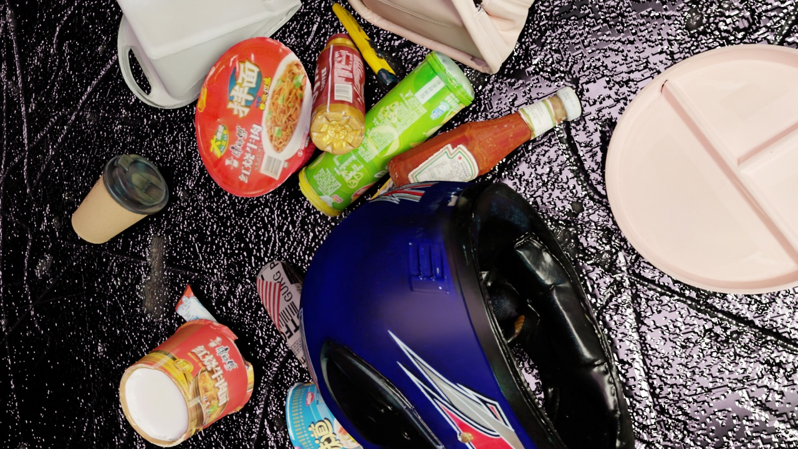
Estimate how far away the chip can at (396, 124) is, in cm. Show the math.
Opposite edges: (311, 204), (461, 69)
Actual span parallel to the image plane ≈ 23.0 cm
Span in the image = √((461 − 311)² + (204 − 69)²) = 202 px
Focal length ≈ 570 px
Distance = focal length × actual span / span in the image = 570 × 23.0 / 202 = 64.9 cm
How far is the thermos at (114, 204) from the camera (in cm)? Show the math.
Opposite edges: (71, 224), (160, 172)
Actual span parallel to the image plane ≈ 14.5 cm
Span in the image = √((160 − 71)² + (224 − 172)²) = 103 px
Distance = focal length × actual span / span in the image = 570 × 14.5 / 103 = 80.2 cm
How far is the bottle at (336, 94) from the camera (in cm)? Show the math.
Opposite edges: (337, 34), (336, 155)
Actual span parallel to the image plane ≈ 13.5 cm
Span in the image = √((337 − 336)² + (155 − 34)²) = 121 px
Distance = focal length × actual span / span in the image = 570 × 13.5 / 121 = 63.6 cm
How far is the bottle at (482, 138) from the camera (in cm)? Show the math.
Opposite edges: (382, 189), (580, 103)
Actual span parallel to the image plane ≈ 22.8 cm
Span in the image = √((580 − 382)² + (189 − 103)²) = 216 px
Distance = focal length × actual span / span in the image = 570 × 22.8 / 216 = 60.2 cm
